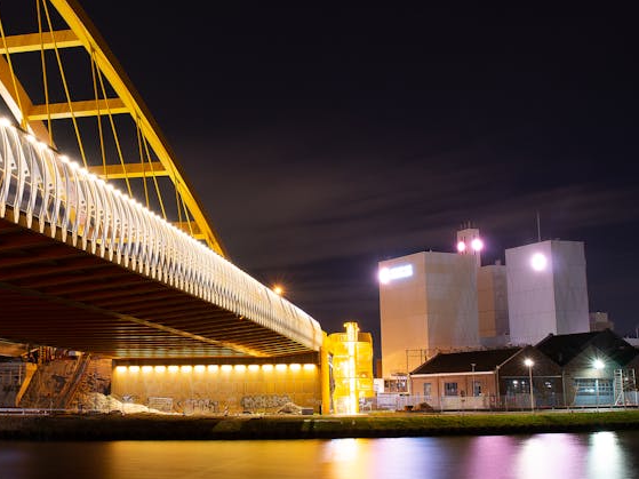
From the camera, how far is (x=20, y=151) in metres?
21.3

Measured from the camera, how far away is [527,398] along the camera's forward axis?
7065cm

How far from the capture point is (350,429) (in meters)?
46.8

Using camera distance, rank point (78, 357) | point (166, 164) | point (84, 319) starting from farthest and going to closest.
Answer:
point (78, 357) > point (166, 164) > point (84, 319)

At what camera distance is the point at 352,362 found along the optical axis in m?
70.1

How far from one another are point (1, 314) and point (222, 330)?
15827 mm

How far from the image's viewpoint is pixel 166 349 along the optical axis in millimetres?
63588

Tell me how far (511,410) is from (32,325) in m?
36.3

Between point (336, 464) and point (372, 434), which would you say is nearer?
point (336, 464)

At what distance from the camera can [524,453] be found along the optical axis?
35.6 meters

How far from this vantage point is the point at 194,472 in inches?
1124

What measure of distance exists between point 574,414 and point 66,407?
31725mm

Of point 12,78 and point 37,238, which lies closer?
point 37,238

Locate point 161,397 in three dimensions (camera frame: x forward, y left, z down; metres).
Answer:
(71.05, 11.59, 11.56)

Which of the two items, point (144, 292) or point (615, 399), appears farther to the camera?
point (615, 399)

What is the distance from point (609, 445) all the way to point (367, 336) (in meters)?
36.8

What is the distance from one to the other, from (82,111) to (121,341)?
1437cm

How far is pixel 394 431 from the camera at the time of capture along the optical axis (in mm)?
47229

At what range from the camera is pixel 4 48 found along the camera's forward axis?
4064 cm

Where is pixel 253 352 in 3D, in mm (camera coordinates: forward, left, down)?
(68822, 4741, 7928)

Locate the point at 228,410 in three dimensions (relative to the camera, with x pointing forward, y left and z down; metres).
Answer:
(69.74, 6.59, 12.18)

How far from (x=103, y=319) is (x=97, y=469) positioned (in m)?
13.2

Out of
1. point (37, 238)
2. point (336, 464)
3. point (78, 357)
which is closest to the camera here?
point (37, 238)
